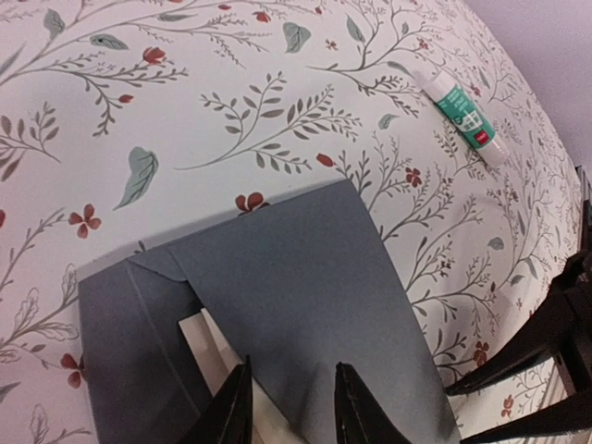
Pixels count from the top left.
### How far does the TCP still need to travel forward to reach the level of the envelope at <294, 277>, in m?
roughly 0.035 m

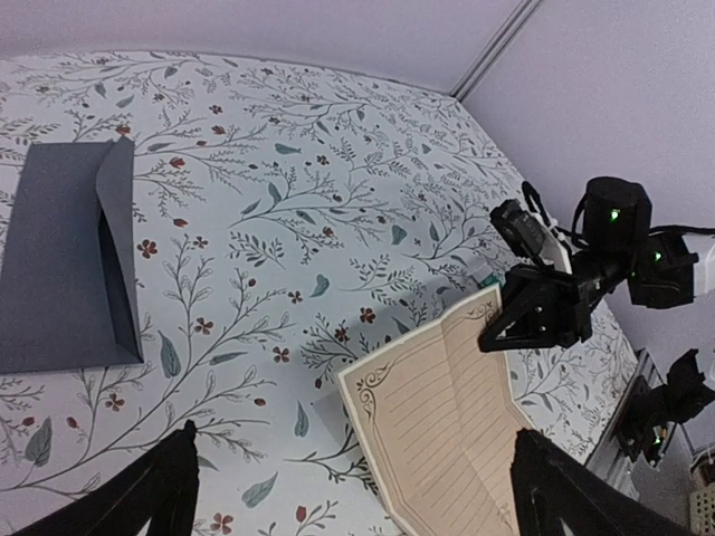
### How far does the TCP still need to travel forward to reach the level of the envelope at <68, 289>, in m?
roughly 0.129 m

